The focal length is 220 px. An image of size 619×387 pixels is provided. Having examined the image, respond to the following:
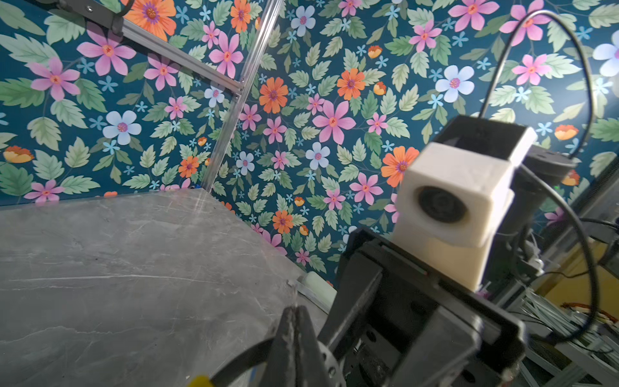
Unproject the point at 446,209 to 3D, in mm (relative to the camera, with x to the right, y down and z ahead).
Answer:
(64, 6, 93)

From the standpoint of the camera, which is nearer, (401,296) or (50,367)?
(401,296)

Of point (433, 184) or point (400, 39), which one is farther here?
point (400, 39)

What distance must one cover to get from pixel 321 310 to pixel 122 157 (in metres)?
0.685

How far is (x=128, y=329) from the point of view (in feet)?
1.179

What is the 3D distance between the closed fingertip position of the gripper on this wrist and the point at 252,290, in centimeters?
51.1

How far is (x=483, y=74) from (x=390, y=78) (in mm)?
220

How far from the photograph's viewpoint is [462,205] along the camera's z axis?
3.40 inches

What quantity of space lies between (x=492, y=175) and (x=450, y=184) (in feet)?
0.043

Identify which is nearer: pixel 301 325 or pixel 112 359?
pixel 301 325

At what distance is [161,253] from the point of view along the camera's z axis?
1.703 feet

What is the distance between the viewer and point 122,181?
2.067 feet

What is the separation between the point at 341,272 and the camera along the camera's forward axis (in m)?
0.190

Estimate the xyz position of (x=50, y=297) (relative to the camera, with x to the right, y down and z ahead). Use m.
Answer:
(-0.393, 0.152, 0.344)

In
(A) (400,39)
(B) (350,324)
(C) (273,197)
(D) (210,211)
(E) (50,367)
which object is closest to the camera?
(B) (350,324)

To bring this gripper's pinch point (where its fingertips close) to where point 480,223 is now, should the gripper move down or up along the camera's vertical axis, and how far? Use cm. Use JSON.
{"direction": "up", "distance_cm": 4.1}

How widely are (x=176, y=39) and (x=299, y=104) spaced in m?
0.383

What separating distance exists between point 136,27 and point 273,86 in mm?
414

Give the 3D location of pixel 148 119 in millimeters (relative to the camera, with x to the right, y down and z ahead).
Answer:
(-417, -201, 608)

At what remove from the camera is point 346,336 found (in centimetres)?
12.8

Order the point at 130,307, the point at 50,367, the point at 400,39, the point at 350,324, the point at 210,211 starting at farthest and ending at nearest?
1. the point at 210,211
2. the point at 400,39
3. the point at 130,307
4. the point at 50,367
5. the point at 350,324

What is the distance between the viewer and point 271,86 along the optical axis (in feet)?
2.589

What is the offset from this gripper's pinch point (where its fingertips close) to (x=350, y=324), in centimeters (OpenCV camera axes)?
(3.1, 1.8, 2.9)

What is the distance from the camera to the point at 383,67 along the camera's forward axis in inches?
25.16

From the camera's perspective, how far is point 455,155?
88mm

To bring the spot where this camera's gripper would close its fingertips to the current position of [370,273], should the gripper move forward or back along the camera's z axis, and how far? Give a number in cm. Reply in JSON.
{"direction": "forward", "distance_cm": 4.3}

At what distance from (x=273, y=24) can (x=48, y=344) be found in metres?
0.923
